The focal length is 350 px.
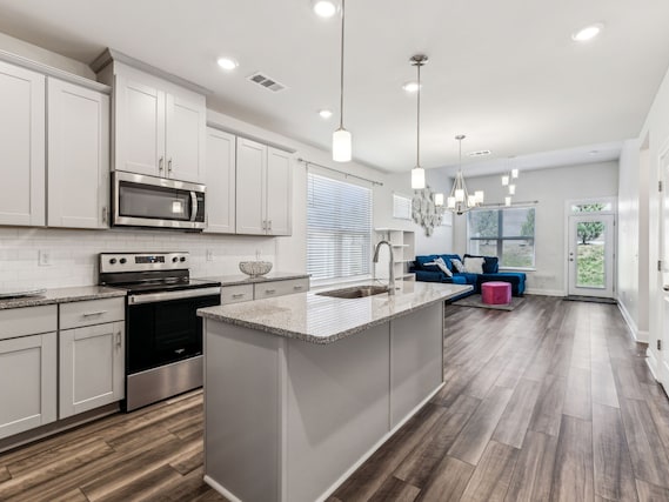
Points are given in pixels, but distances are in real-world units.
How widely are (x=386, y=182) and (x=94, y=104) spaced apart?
4.95 meters

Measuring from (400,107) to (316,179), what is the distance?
1.86 m

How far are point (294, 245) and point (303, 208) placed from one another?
537mm

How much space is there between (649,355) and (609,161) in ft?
20.0

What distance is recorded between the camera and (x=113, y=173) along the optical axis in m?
2.82

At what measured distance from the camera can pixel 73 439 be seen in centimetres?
237

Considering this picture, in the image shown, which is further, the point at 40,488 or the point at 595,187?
the point at 595,187

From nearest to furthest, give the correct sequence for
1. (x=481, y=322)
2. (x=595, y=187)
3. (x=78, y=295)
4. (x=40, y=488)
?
(x=40, y=488) → (x=78, y=295) → (x=481, y=322) → (x=595, y=187)

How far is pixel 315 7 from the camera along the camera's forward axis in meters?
2.21

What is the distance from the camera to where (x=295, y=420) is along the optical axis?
1616 mm

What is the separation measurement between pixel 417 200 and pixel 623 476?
6.61m

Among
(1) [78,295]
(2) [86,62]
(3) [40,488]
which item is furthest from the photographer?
(2) [86,62]

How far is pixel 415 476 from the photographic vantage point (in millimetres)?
1913

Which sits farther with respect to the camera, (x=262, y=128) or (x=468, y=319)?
(x=468, y=319)

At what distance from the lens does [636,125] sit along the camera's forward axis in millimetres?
4110

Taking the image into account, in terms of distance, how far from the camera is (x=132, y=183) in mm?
2892

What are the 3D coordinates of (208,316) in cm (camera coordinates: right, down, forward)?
(-64, 33, 183)

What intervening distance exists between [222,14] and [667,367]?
4332 millimetres

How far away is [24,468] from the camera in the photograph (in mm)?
2068

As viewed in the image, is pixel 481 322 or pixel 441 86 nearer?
pixel 441 86

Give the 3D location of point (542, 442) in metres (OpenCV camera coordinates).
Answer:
(1.33, 1.22, 2.21)

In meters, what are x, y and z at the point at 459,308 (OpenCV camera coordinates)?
(2.43, 1.12, 6.79)

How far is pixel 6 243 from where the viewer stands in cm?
260
